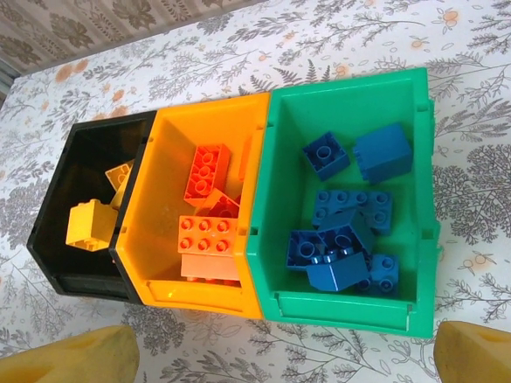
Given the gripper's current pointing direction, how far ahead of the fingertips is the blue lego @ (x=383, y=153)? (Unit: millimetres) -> Around 198 mm
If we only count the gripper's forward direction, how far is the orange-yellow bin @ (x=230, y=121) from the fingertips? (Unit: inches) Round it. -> Around 10 in
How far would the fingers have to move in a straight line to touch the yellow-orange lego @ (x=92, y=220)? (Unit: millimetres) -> Around 298 mm
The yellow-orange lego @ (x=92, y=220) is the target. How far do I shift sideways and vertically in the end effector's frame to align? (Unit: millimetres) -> Left 182 mm, then down 76 mm
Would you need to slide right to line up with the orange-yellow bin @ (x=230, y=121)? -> No
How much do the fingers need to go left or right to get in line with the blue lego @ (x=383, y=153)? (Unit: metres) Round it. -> Right 0.08 m
